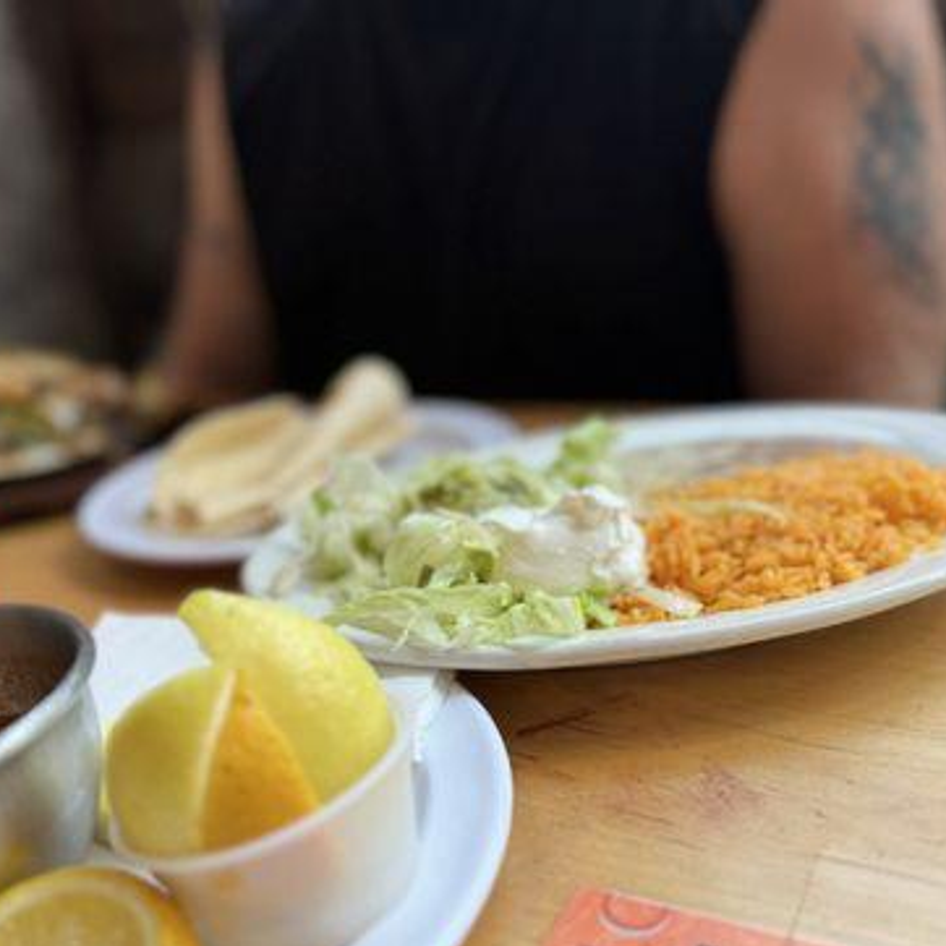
please estimate depth for the flour tortilla at (226,466)
Report lengths in centimeters. A rough figure will do. 64
What depth does the camera see the small white plate of tortillas at (267,466) at in centimeters? A rough figure will do. 65
What distance is there between the orange mexican rice at (798,526) and the small white plate of tortillas at (267,466) in centimeters? A rough figure will do. 26
Which of the two, the shredded lettuce at (448,547) or the lemon wedge at (299,683), is further from the camera? shredded lettuce
Please tell me whether the spot at pixel (861,388) or the orange mexican rice is farther from the camera. spot at pixel (861,388)
Does the spot at pixel (565,769) lie farther from the camera than the spot at pixel (623,307)? no
What's the camera depth reading for the spot at pixel (343,189) in centimeters? A rough figure will do. 90
what's the real distance the flour tortilla at (226,466) to the lemon wedge at (299,683)
Report lengths in centimeters. A rough figure will do. 29
